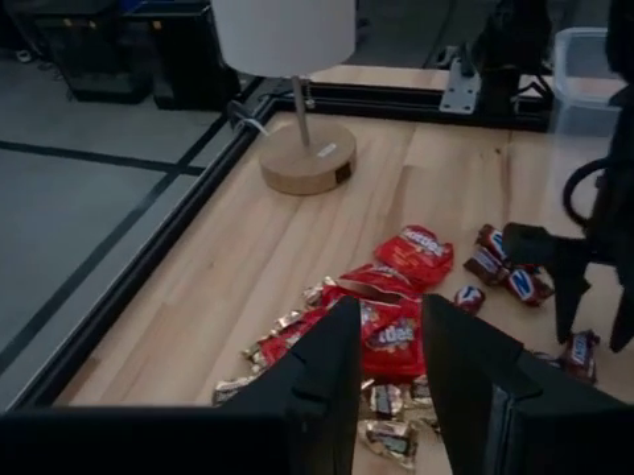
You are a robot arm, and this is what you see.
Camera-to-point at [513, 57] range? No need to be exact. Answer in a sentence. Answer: The z-distance from the camera to the point at [513, 57] is 0.56m.
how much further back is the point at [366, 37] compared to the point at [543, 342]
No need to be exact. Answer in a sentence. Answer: The point at [366, 37] is farther from the camera than the point at [543, 342] by 2.63m.
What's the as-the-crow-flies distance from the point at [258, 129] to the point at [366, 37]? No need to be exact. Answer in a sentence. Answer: The direct distance between the point at [258, 129] and the point at [366, 37] works out to 2.67m.
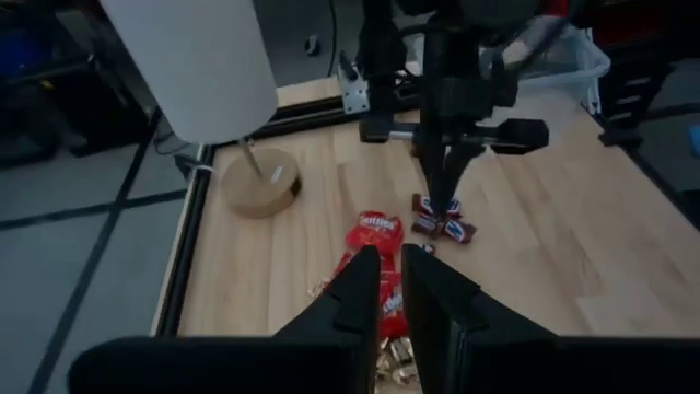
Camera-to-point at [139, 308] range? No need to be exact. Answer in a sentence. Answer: The z-distance from the camera to the point at [139, 308] is 1.49m.
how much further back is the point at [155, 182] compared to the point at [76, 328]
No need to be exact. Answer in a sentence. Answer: The point at [155, 182] is farther from the camera than the point at [76, 328] by 0.54m.
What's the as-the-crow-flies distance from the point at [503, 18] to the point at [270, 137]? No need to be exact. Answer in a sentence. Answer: The direct distance between the point at [503, 18] and the point at [270, 137] works out to 0.54m.
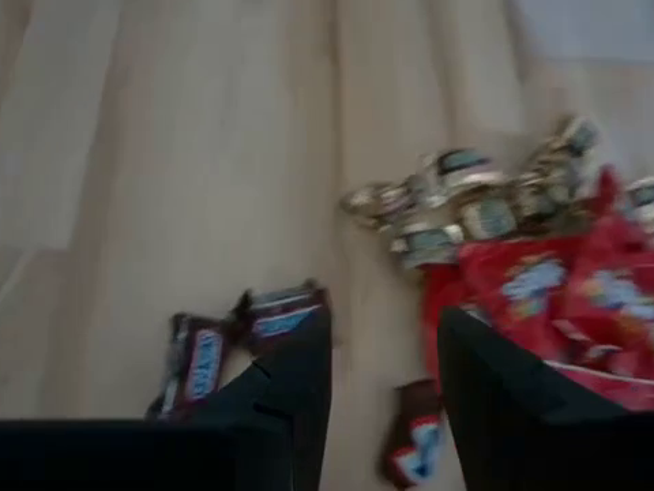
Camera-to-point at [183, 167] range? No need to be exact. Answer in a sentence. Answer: The z-distance from the camera to the point at [183, 167] is 0.24m.
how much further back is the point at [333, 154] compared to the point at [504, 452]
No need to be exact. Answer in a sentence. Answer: The point at [333, 154] is farther from the camera than the point at [504, 452] by 0.20m.
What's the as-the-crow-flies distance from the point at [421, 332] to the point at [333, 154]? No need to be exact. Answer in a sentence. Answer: The direct distance between the point at [421, 332] and the point at [333, 154] works out to 0.11m.
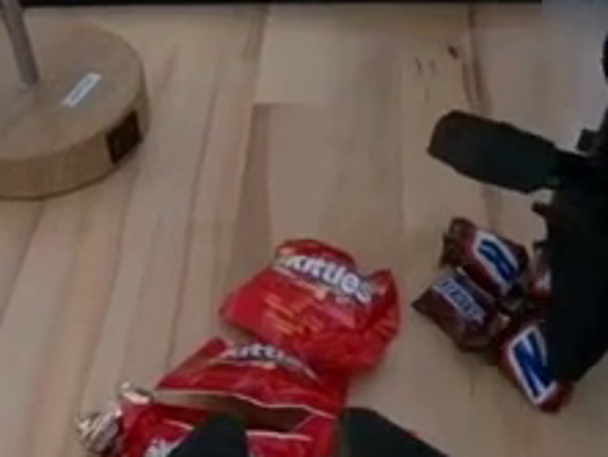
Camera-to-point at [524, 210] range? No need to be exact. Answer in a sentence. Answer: The z-distance from the camera to the point at [524, 210] is 0.51m.
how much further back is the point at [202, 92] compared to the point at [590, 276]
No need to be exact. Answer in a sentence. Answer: The point at [202, 92] is farther from the camera than the point at [590, 276] by 0.20m.
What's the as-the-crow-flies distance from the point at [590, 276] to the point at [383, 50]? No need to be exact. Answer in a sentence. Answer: The direct distance between the point at [590, 276] and the point at [383, 50] works out to 0.28m.
